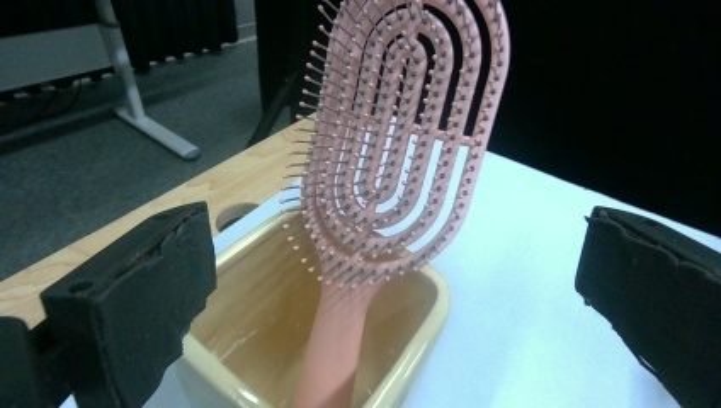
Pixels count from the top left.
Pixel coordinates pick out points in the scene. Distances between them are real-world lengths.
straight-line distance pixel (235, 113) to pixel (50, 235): 869 mm.
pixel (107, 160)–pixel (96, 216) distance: 306 mm.
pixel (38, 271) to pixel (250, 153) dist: 215 mm.
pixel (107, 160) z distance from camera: 1345 mm.
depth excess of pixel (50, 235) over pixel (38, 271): 790 mm.
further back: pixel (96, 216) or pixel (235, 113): Pixel (235, 113).
